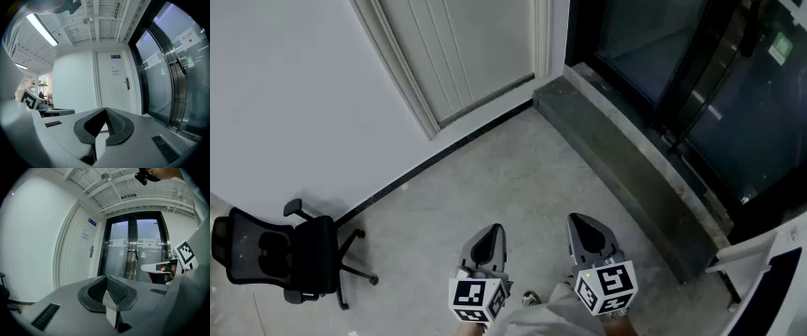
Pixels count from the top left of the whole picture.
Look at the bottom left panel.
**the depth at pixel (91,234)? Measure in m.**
1.267 metres

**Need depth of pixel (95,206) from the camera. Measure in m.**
1.184 metres

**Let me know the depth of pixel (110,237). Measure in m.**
1.650 metres

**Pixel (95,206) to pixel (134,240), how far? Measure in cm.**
151.7 centimetres

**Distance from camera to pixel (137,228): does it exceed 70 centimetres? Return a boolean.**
true

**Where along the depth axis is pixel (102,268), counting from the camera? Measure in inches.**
63.3 inches

